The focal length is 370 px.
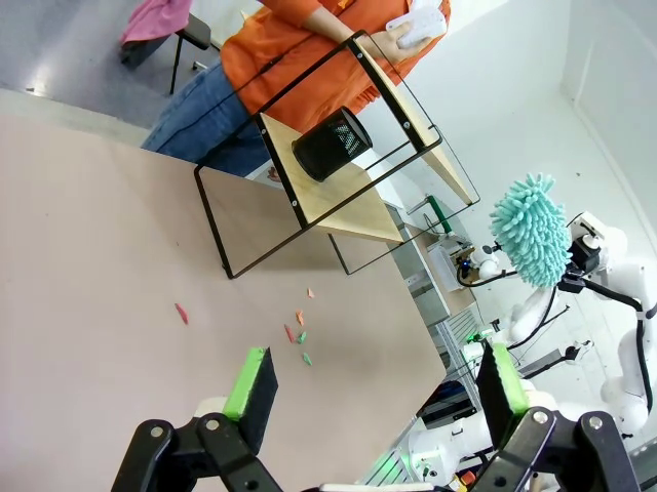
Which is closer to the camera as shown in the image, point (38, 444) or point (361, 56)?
point (38, 444)

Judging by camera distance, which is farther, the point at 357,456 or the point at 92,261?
the point at 357,456

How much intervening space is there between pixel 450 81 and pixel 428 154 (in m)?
2.35

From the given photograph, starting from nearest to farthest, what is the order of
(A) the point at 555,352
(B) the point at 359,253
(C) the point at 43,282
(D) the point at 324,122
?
1. (C) the point at 43,282
2. (D) the point at 324,122
3. (B) the point at 359,253
4. (A) the point at 555,352

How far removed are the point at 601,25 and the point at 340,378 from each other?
9.169ft

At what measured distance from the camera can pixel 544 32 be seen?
2.06 m

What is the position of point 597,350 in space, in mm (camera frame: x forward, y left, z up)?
(2750, -2528, -925)

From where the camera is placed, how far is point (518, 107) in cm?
304.8

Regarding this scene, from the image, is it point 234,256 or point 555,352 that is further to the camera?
point 555,352

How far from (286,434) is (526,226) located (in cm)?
43.2

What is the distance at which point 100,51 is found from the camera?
1675mm

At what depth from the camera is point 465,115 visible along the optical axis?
2.90 m

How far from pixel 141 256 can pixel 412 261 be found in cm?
220.3

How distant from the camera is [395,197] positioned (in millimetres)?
2066

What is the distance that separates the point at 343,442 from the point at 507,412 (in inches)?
21.11

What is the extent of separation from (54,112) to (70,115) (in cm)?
9.1

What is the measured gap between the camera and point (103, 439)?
277mm

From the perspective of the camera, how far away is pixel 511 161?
129.16 inches

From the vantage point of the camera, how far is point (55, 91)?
1.32m

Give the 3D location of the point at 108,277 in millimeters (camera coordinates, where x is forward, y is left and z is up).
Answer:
(374, 252, -30)

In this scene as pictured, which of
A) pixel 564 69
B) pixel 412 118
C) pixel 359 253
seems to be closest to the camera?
pixel 412 118

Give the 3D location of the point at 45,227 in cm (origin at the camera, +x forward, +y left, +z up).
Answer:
(32.6, 31.2, 2.7)

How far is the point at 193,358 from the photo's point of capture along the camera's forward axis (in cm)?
42.4
